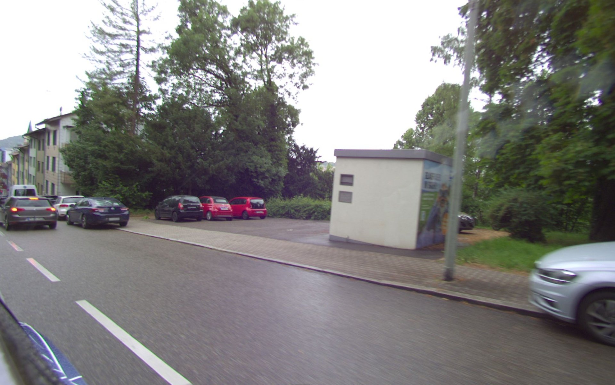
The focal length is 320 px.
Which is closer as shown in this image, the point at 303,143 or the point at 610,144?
the point at 610,144

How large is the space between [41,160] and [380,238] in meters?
47.7

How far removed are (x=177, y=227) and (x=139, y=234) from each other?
2168 millimetres

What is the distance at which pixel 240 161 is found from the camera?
24287mm

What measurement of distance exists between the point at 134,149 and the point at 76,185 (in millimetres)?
11844

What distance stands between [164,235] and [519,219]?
12.8 meters

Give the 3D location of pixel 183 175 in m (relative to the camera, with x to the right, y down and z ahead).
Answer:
(-8.76, -1.14, 23.53)

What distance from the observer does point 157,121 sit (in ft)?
75.7

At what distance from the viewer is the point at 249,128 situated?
85.2ft

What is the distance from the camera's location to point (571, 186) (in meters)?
9.21

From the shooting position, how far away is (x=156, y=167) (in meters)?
21.3

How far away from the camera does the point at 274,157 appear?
30746mm

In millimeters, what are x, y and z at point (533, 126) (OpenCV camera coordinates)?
(8076, -2213, 11205)

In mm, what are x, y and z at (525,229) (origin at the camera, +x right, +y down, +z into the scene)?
(7216, 1211, 10361)

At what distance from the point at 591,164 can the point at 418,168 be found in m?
4.29

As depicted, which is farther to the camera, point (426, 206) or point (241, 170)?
point (241, 170)

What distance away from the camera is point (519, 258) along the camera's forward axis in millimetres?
7410

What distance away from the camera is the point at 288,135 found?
1487 inches

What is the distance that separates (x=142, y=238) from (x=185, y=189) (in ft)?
65.5

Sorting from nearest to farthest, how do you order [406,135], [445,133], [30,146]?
1. [445,133]
2. [406,135]
3. [30,146]

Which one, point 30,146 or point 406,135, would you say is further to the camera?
point 30,146

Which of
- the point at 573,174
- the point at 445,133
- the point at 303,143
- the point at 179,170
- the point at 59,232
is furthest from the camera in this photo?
the point at 303,143

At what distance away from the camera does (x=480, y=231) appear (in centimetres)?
1627
